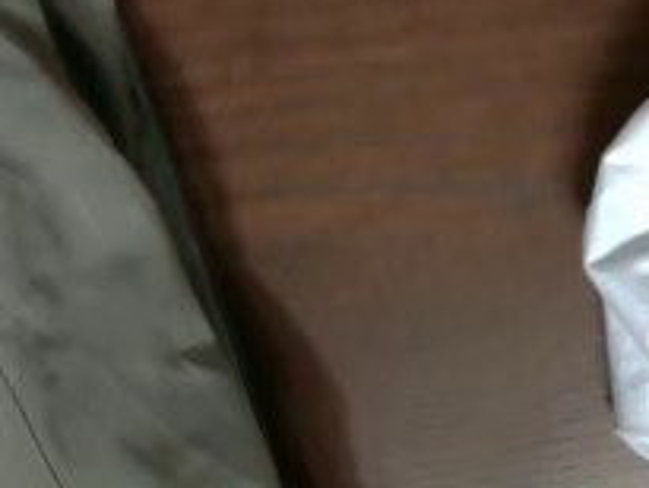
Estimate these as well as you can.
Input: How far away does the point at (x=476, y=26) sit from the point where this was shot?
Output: 33.3cm
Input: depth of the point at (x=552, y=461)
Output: 34.1cm
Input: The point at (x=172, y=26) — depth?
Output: 35.4cm
